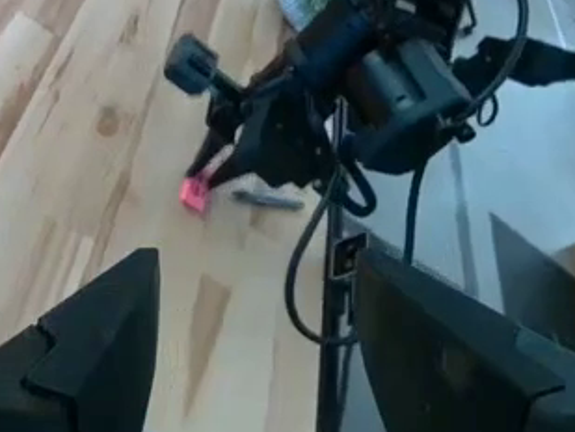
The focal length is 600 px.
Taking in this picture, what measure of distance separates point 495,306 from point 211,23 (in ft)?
7.462

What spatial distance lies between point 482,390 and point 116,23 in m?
0.557

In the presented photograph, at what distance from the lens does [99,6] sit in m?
0.548

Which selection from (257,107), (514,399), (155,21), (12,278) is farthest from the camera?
(155,21)

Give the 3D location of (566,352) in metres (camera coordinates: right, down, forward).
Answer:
(0.032, 0.016, 0.075)

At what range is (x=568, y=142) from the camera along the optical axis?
13.886 ft

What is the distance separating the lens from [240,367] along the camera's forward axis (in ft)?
1.599

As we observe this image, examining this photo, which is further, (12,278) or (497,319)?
(12,278)

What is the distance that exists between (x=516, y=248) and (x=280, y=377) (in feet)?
8.951

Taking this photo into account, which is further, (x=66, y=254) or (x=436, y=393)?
(x=66, y=254)

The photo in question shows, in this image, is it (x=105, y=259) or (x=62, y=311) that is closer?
(x=62, y=311)

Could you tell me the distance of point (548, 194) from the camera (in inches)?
141.51

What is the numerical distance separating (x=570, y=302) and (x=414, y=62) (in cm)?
306.7

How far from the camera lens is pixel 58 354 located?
65mm

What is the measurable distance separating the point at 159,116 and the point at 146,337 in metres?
0.474

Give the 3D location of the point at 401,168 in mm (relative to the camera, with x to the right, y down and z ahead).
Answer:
(72, -31, 403)

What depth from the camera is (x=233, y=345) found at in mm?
491

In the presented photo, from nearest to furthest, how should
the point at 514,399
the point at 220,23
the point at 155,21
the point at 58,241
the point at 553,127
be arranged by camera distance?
1. the point at 514,399
2. the point at 58,241
3. the point at 155,21
4. the point at 220,23
5. the point at 553,127

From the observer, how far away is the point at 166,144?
53.3 cm

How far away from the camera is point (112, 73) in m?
0.523

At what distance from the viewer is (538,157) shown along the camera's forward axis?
12.355 ft

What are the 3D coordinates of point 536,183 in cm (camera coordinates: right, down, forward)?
(138.0, -19.0, 356.2)
